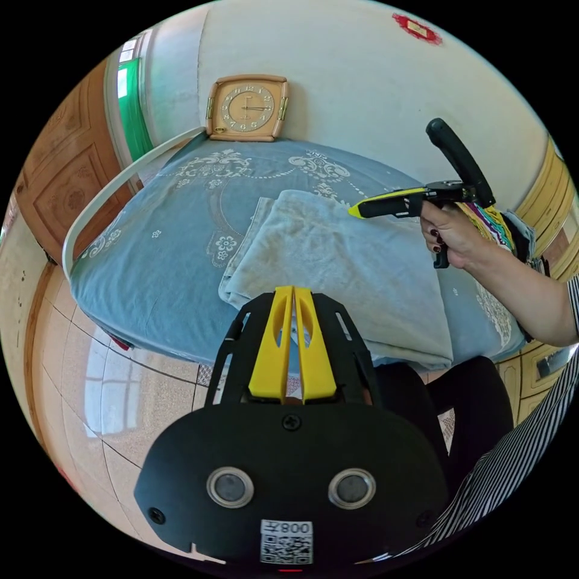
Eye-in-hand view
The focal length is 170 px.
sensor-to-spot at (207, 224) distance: 40 centimeters
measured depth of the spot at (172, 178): 49 centimeters
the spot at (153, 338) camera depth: 27 centimeters
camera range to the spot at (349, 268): 31 centimeters
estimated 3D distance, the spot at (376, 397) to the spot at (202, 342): 30 centimeters
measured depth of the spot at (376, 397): 6 centimeters
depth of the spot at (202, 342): 28 centimeters
